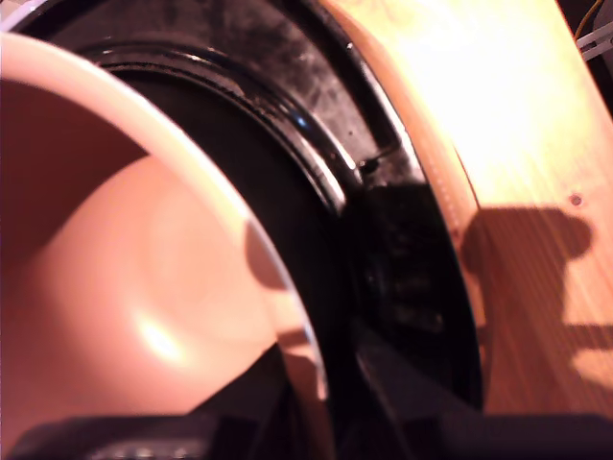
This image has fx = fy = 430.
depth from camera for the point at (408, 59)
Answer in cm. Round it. 26 cm.
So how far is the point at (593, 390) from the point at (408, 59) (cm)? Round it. 22 cm.
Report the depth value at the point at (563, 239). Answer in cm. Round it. 25 cm.
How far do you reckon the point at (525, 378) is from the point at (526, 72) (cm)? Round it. 18 cm.
